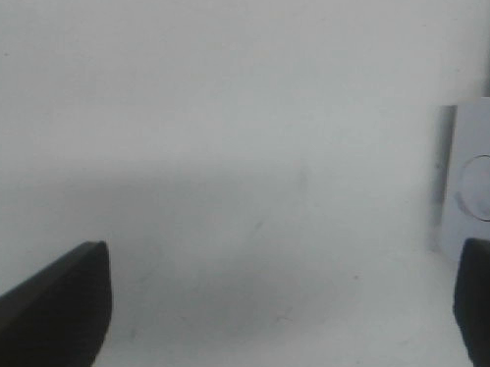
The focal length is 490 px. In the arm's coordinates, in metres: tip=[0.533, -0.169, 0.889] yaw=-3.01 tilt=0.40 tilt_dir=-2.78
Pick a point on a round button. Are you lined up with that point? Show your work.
Round button: at (484, 182)
Spot straight below the gripper: (172, 141)
Error right in the picture: about 0.165 m
Error up in the picture: about -0.029 m
Picture right, in the arm's axes = (cos(yaw), sin(yaw)) = (cos(-3.01), sin(-3.01)) = (-0.991, -0.131)
Picture up, in the arm's axes = (-sin(yaw), cos(yaw)) = (0.131, -0.991)
Move = error right * picture right + error up * picture up = 0.165 * (-0.991, -0.131) + (-0.029) * (0.131, -0.991) = (-0.167, 0.007) m
New position = tip + move = (0.533, -0.169) + (-0.167, 0.007) = (0.366, -0.162) m
Distance to move = sqrt((-0.167)^2 + 0.007^2) = 0.167 m
Lined up (within 0.02 m)? 0.167 >= 0.02, so no
